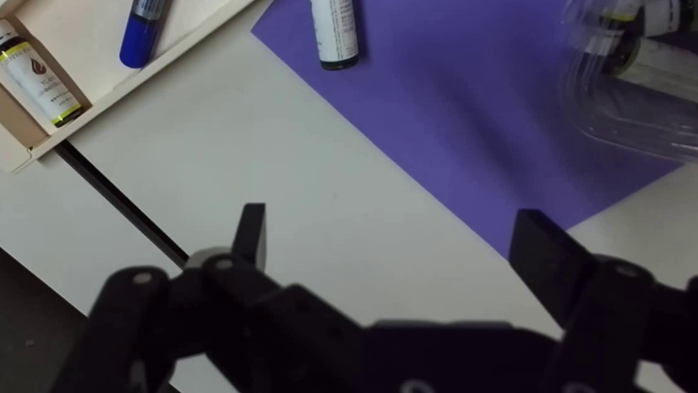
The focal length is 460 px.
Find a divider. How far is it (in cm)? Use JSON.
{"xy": [10, 2], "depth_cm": 31.0}
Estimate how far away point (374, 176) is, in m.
0.341
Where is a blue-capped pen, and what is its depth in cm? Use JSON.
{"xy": [151, 2], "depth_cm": 28.9}
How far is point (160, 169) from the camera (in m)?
0.379
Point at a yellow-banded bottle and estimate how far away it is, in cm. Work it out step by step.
Position in the image: (35, 81)
Endpoints: (17, 83), (43, 60)
Apparent span = √((43 - 17)² + (83 - 60)²) = 35 px
True span ≈ 2.4 cm
Distance = focal length · true span / apparent span = 460 · 2.4 / 35 = 31.5 cm
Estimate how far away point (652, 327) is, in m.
0.113
